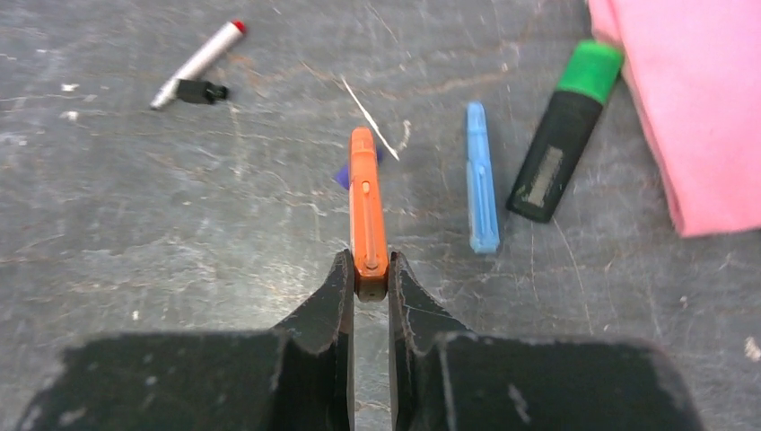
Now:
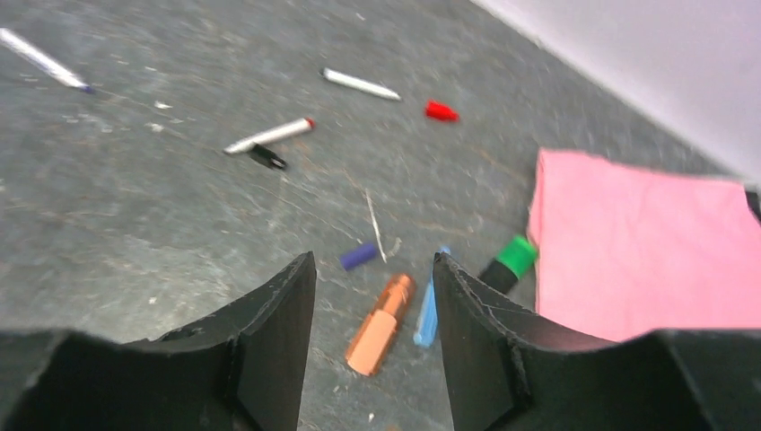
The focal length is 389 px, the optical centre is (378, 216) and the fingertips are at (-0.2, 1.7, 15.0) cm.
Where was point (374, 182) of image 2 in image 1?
[348, 63]
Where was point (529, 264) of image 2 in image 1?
[612, 75]
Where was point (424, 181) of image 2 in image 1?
[415, 31]
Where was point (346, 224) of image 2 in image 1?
[331, 132]
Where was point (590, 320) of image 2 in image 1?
[756, 116]
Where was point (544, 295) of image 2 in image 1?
[654, 113]
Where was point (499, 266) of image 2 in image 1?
[566, 96]
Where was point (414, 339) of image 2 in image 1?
[472, 247]
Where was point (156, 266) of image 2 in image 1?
[126, 274]
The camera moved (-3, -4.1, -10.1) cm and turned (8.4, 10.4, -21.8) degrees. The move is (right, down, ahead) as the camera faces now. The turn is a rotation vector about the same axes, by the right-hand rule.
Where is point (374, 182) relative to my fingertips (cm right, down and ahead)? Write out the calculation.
Same point in image 1: (348, 63)
Lens distortion: small
Without the rotation = (348, 63) rotated by (-8.4, -10.4, 21.8) degrees = (328, 109)
Shift in y = 109 - 182 = -73 px
Pixels from centre = 109 - 216 = -107 px
Depth = (focal length * move down - pixels from centre * move ahead) / shift = (389 * (-4.1) - (-107) * (-10.1)) / (-73) = (-1594.9 - 1080.7) / (-73) = -2675.6 / (-73) = 36.7 cm
Right of the camera = (x - centre x) * depth / focal length = (374 - 378) * 36.7 / 389 = -0.4 cm
Down from the camera = (y - centre y) * depth / focal length = (182 - 216) * 36.7 / 389 = -3.2 cm
From the fingertips = (right, down, depth) - fingertips = (-0.4, -3.2, 36.7) - (-0.2, 1.7, 15.0) = (-0.2, -4.9, 21.7) cm
Between the fingers? no
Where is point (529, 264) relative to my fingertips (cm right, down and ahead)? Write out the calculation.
Same point in image 1: (612, 75)
Lens distortion: small
Without the rotation = (612, 75) rotated by (-8.4, -10.4, 21.8) degrees = (542, 217)
Shift in y = 217 - 264 = -47 px
Pixels from centre = 217 - 216 = 1 px
Depth = (focal length * move down - pixels from centre * move ahead) / shift = (389 * (-4.1) - 1 * (-10.1)) / (-47) = (-1594.9 - (-10.1)) / (-47) = -1584.8 / (-47) = 33.7 cm
Right of the camera = (x - centre x) * depth / focal length = (529 - 378) * 33.7 / 389 = 13.1 cm
Down from the camera = (y - centre y) * depth / focal length = (264 - 216) * 33.7 / 389 = 4.2 cm
From the fingertips = (right, down, depth) - fingertips = (13.1, 4.2, 33.7) - (-0.2, 1.7, 15.0) = (13.3, 2.5, 18.7) cm
Between the fingers? no
